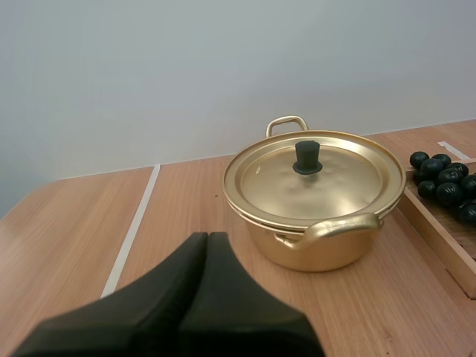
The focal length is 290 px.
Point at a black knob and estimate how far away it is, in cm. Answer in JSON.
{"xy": [308, 156], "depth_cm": 26.6}
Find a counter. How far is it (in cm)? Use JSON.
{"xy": [74, 223], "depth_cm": 39.1}
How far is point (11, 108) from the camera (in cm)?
43.8
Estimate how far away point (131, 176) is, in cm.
48.5
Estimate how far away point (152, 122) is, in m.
0.463
